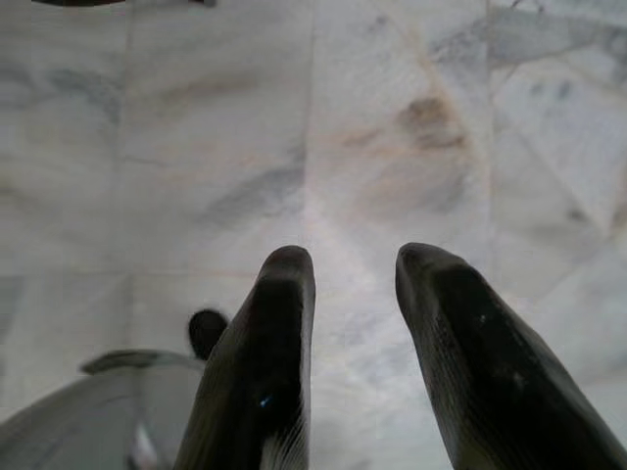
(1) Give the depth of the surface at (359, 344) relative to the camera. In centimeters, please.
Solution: About 66.1 cm from the camera.
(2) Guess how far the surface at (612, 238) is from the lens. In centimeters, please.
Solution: I'd say 70.4 cm.
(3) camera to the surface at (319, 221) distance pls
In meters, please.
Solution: It's 0.689 m away.
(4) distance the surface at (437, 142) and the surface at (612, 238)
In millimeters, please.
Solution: Approximately 357 mm.
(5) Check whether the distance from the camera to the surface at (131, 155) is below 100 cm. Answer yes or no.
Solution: Yes.
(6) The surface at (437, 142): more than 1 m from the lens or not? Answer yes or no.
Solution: No.
